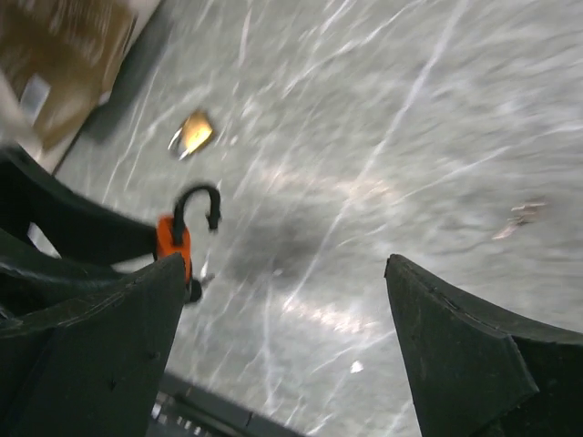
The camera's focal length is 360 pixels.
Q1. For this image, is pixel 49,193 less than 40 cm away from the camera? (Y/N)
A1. Y

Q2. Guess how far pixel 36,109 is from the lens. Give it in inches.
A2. Approx. 16.8 in

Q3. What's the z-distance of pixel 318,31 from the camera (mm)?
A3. Approx. 336 mm

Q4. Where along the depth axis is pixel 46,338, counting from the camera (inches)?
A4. Approx. 2.7 in

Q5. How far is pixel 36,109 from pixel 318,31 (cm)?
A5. Approx. 34.9 cm

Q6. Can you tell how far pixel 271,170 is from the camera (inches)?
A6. Approx. 13.6 in

